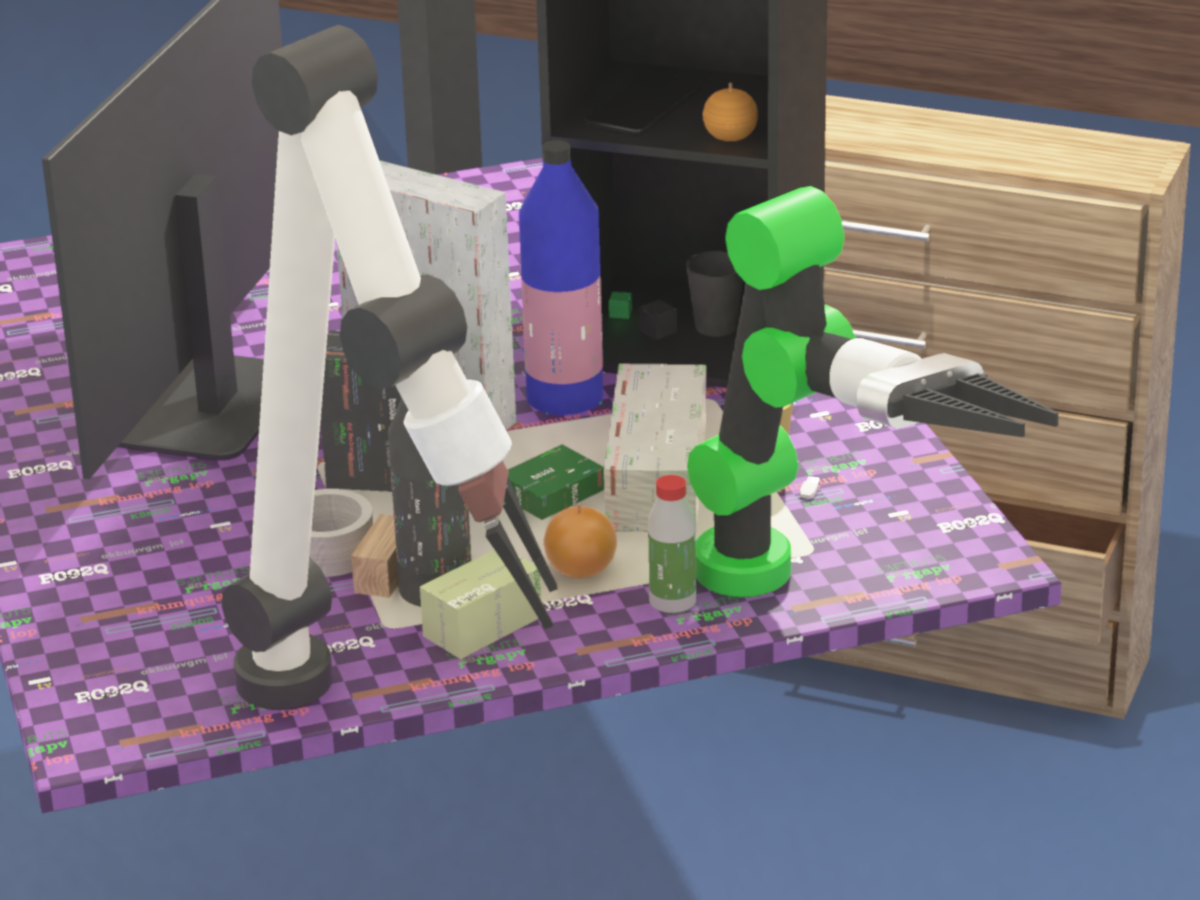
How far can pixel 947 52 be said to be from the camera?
6.414 m

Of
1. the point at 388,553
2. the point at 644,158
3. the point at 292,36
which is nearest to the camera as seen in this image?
the point at 388,553

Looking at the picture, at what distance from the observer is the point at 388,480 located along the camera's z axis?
3265 mm

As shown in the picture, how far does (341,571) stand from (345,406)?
19.7 centimetres

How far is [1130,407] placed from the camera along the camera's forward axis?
13.862ft

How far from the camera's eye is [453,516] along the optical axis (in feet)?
9.931

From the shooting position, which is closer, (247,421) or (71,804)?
(71,804)

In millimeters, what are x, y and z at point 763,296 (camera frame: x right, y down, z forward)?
(156, -146, 2881)

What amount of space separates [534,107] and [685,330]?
2.971 meters

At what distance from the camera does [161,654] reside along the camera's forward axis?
9.881 ft

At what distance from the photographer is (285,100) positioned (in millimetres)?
2532

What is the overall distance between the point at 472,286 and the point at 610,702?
1.402 meters

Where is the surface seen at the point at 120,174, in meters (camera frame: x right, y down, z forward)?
(-0.498, -0.286, 3.143)

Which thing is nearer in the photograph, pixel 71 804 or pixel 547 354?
pixel 71 804

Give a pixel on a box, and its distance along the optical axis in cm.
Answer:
(651, 438), 320.5 cm

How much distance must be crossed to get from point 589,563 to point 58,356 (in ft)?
2.698

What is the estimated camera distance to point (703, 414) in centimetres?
331.6

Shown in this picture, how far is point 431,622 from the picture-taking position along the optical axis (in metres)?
3.005
